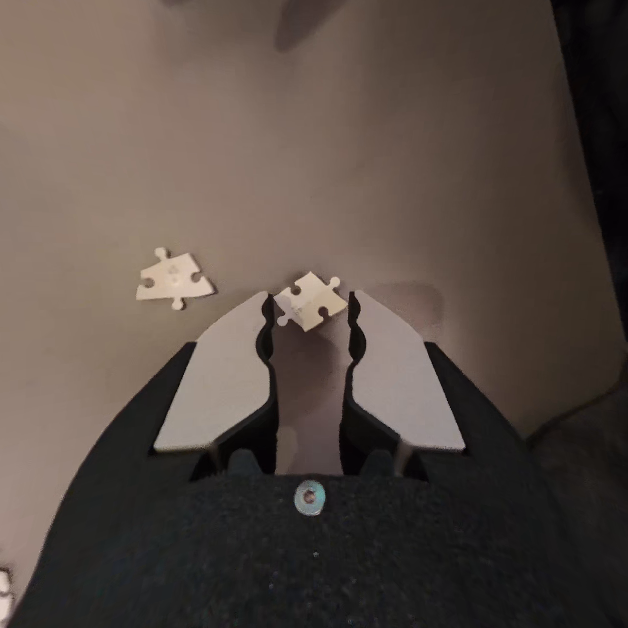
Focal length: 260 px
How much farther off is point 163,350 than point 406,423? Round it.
9 centimetres
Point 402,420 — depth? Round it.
7 centimetres
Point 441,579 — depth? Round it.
4 centimetres
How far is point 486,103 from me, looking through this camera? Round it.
16 centimetres
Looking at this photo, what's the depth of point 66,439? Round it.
15 centimetres
